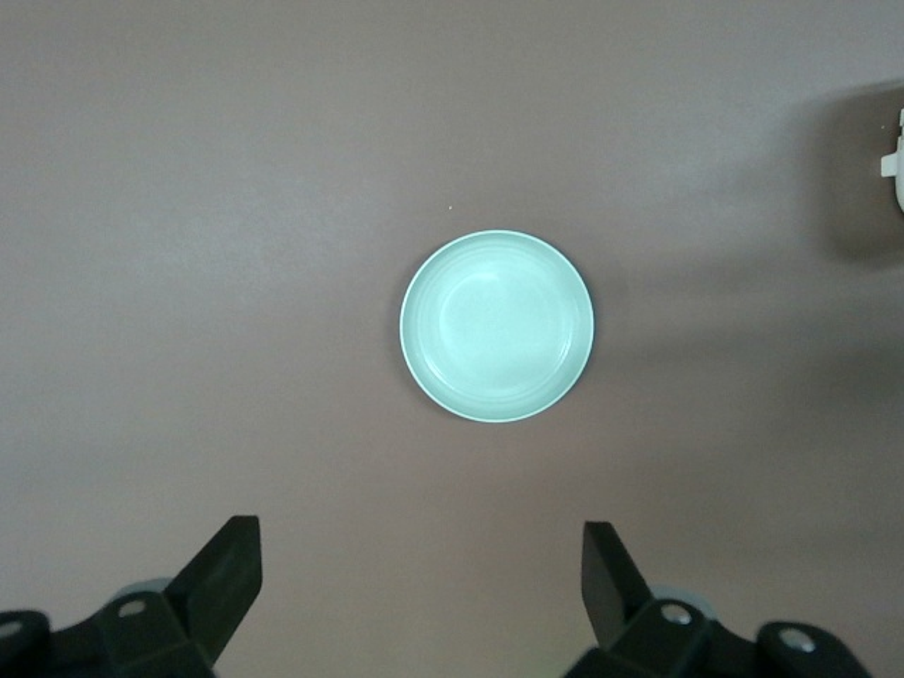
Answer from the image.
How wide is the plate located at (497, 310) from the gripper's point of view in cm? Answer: 18.8 centimetres
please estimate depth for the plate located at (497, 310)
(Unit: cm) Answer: 54.5 centimetres
